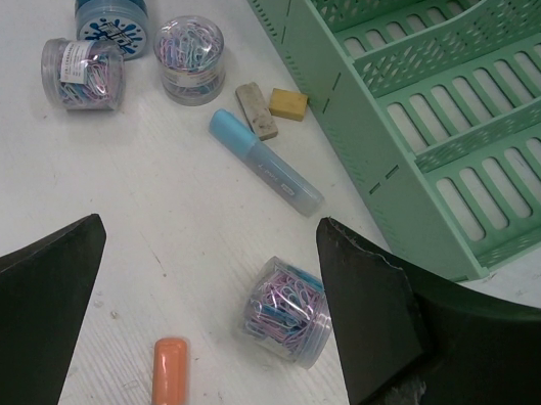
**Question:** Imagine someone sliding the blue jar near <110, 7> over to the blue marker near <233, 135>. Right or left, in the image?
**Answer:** right

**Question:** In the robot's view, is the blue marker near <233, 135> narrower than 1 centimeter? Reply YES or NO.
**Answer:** NO

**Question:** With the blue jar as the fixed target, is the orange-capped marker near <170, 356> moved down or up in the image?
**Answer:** up

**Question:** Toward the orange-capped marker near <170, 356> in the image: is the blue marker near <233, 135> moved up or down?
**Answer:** down

